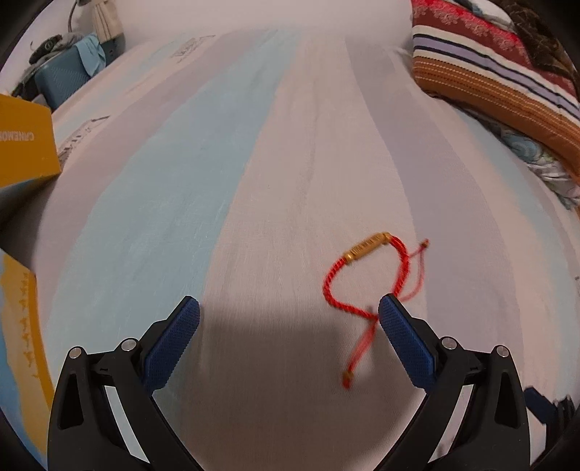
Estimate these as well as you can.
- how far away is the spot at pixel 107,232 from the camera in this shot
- about 146 millimetres
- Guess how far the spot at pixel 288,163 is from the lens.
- about 199 millimetres
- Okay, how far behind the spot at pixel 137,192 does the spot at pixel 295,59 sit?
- about 245 millimetres
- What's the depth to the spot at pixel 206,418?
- about 89 millimetres
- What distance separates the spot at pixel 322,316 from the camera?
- about 126 millimetres
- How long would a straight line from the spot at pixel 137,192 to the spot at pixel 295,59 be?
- about 490 millimetres
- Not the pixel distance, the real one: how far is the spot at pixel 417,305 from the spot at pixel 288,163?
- about 161 millimetres
